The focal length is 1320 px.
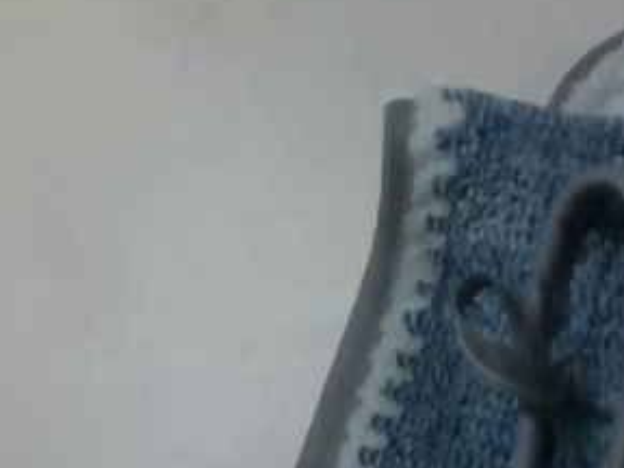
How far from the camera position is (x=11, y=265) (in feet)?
1.074

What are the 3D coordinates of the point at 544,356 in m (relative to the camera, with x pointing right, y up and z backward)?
(0.040, -0.021, -0.228)

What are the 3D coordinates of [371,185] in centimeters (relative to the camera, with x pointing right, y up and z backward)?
(1.4, 1.1, -30.4)

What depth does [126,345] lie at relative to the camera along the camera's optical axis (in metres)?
0.311

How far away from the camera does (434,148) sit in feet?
0.856

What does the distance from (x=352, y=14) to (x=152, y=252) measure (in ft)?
0.246

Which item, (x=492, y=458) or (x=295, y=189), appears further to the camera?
(x=295, y=189)

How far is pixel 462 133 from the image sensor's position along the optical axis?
26.0cm

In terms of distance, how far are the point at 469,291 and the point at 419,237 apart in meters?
0.024

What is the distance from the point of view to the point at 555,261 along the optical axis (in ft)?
0.762

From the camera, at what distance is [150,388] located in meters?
0.306

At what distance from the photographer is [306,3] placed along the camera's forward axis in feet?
1.077

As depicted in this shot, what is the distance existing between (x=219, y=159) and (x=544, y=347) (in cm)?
11.7

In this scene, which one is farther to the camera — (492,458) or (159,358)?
(159,358)

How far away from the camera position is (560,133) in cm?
25.7

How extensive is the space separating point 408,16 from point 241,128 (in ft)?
0.157

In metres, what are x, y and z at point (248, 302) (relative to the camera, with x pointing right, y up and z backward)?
(-0.015, -0.016, -0.306)

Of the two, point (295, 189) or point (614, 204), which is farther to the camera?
point (295, 189)

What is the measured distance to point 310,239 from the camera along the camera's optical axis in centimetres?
30.5

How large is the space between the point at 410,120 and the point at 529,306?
0.051 metres
